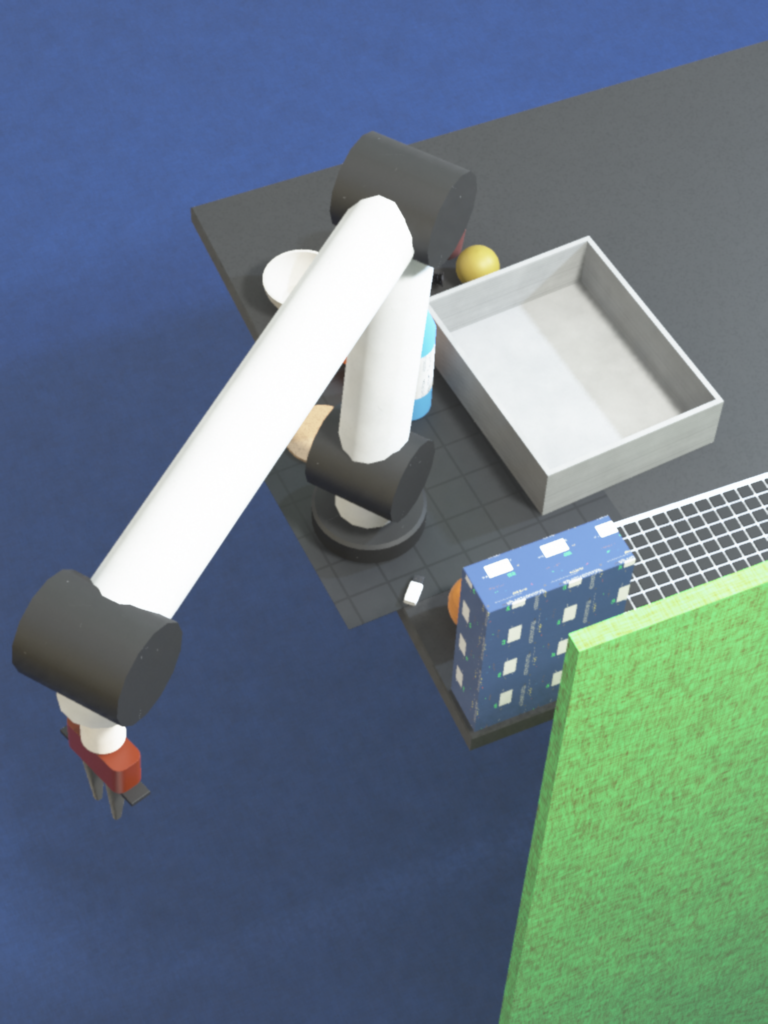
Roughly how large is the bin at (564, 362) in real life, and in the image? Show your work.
Actual span: about 32.0 cm
Endpoints: (498, 271), (642, 471)
Span in pixels = sqrt((642 - 498)^2 + (471 - 271)^2) = 246 px
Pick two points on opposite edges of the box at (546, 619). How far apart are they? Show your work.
Actual span: about 20.7 cm
Endpoints: (454, 655), (628, 588)
Span in pixels = sqrt((628 - 454)^2 + (655 - 588)^2) = 186 px
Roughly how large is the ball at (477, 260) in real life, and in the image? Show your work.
Actual span: about 5.4 cm
Endpoints: (456, 269), (495, 254)
Span in pixels = sqrt((495 - 456)^2 + (269 - 254)^2) = 42 px
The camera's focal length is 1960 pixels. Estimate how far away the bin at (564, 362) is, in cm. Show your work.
Distance = focal length * actual span / span in pixels = 1960 * 32.0 / 246 = 255.0 cm
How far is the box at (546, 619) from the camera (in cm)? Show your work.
Distance = focal length * actual span / span in pixels = 1960 * 20.7 / 186 = 218.1 cm
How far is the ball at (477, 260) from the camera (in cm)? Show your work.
Distance = focal length * actual span / span in pixels = 1960 * 5.4 / 42 = 252.0 cm
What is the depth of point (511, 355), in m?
2.498
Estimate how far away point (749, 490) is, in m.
2.362
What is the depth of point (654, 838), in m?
2.121
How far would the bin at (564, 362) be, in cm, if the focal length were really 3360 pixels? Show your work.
Distance = focal length * actual span / span in pixels = 3360 * 32.0 / 246 = 437.1 cm
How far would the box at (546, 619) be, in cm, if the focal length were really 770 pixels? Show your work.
Distance = focal length * actual span / span in pixels = 770 * 20.7 / 186 = 85.7 cm
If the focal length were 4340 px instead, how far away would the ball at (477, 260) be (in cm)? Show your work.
Distance = focal length * actual span / span in pixels = 4340 * 5.4 / 42 = 558.0 cm
